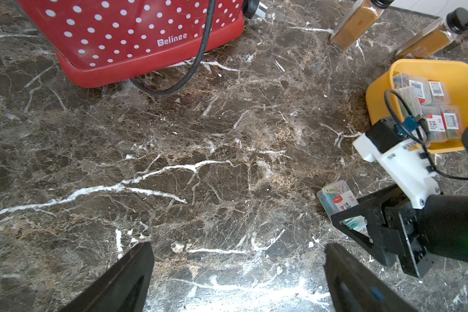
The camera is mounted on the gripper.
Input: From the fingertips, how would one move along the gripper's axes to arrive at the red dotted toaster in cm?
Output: 13.0cm left, 10.5cm up and 17.5cm forward
